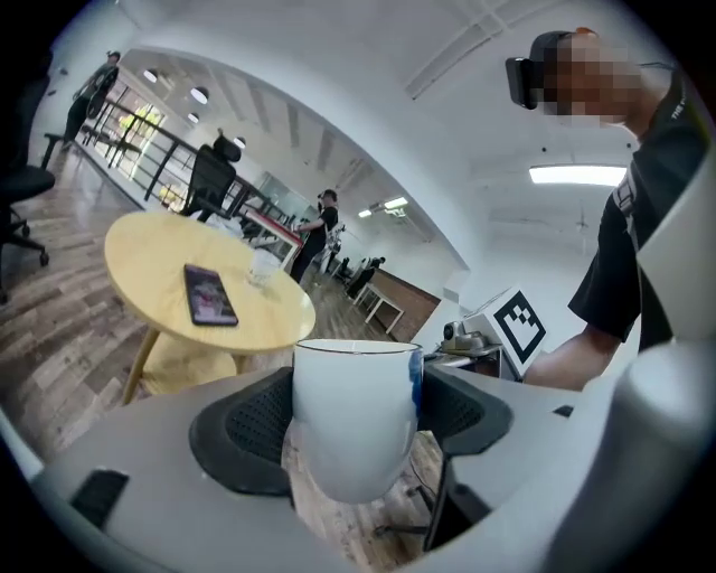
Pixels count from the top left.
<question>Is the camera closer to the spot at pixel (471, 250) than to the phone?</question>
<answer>No</answer>
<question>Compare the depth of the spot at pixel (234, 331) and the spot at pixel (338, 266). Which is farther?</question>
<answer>My answer is the spot at pixel (338, 266).</answer>
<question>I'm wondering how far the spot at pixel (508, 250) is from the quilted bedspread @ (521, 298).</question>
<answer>I can't find the quilted bedspread in this picture.</answer>
